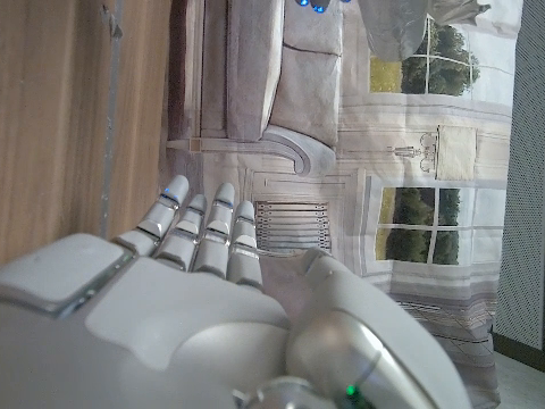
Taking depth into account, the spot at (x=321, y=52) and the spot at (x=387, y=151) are 25.2 cm apart.
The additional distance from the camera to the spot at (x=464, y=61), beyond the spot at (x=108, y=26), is 43.9 cm.
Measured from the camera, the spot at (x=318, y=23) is 59.1 cm away.
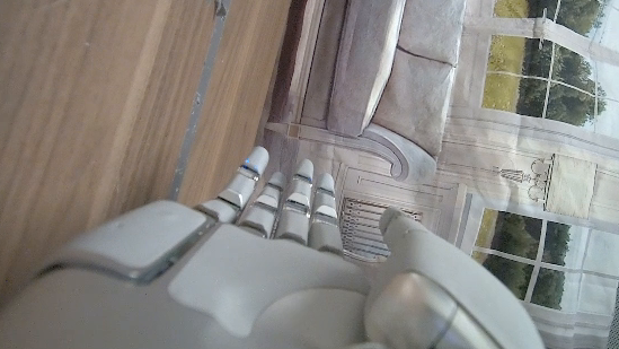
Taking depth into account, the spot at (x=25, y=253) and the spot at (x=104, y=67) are 9.0 cm apart.
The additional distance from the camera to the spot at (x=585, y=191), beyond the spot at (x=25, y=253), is 37.4 cm.
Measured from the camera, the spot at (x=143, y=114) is 17.8 cm away.
